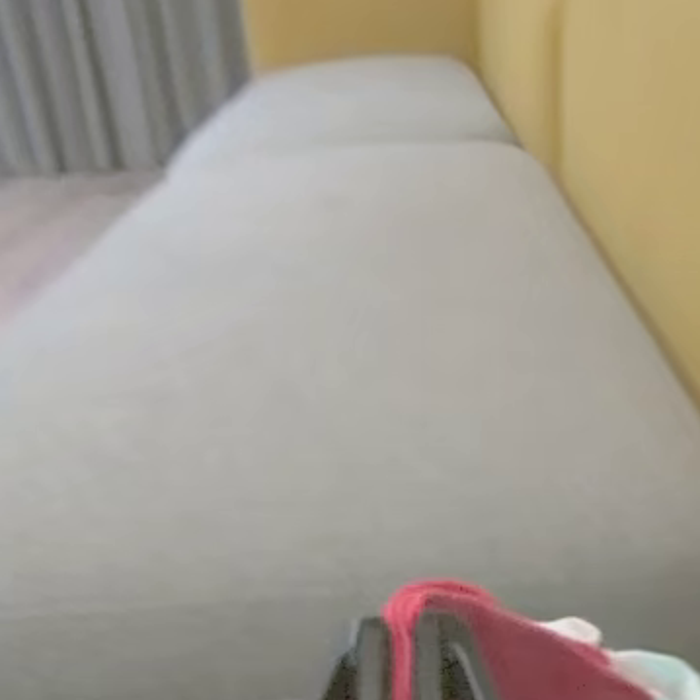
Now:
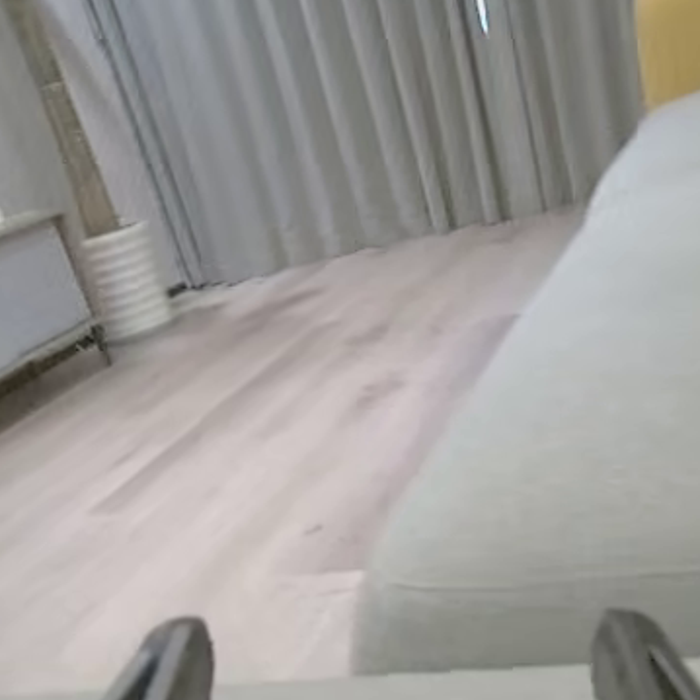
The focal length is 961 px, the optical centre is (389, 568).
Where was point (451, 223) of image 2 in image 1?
[60, 166]
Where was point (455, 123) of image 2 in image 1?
[62, 59]
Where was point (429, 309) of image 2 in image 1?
[22, 260]
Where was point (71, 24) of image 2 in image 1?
out of view
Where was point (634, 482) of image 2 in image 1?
[65, 510]
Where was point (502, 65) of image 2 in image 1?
[113, 4]
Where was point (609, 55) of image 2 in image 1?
[225, 13]
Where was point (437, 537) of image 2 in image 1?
out of view
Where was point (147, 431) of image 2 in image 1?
out of view
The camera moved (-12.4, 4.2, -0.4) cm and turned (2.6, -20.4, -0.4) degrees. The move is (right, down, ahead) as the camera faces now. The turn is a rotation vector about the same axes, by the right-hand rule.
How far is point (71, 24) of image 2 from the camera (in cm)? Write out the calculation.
Same point in image 1: out of view, so can't triangulate
Depth ≈ 355.0 cm
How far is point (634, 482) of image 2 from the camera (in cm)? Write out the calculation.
Same point in image 1: (65, 510)
Lens distortion: small
With the camera's turn undone = (65, 510) rotated by (-2.6, 20.4, 0.4) degrees = (419, 555)
Disparity in x = 419 - 634 = -215 px
Pixels from centre = 419 - 389 = 30 px
Depth = (focal length * move right - pixels from centre * move ahead) / disparity = (961 * (-12.4) - 30 * (-0.4)) / (-215) = (-11916.4 - (-12)) / (-215) = -11904.4 / (-215) = 55.4 cm
